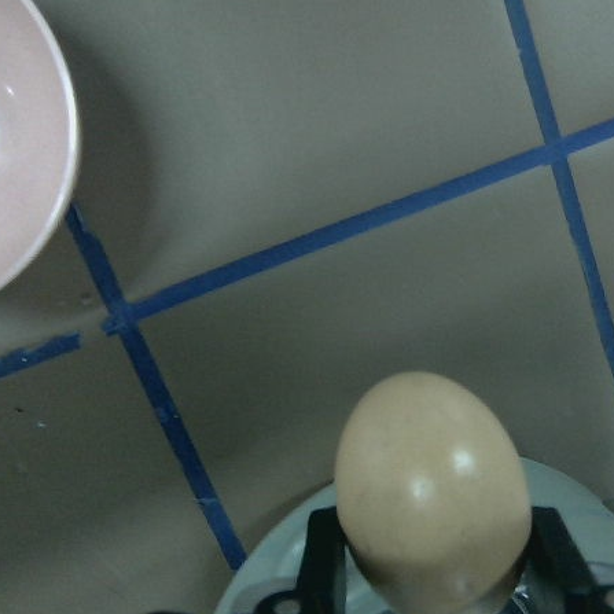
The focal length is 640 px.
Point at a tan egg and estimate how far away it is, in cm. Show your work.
Location: (433, 500)
Edges: (347, 535), (521, 467)
Apparent span = √((521 - 347)² + (535 - 467)²) = 187 px
Real span ≈ 4.5 cm
Distance = focal length · real span / apparent span = 640 · 4.5 / 187 = 15.4 cm
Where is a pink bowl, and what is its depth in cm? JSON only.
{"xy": [10, 120], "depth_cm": 27.0}
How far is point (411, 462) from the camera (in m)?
0.147
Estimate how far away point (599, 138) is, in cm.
34.8
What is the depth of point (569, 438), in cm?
37.3
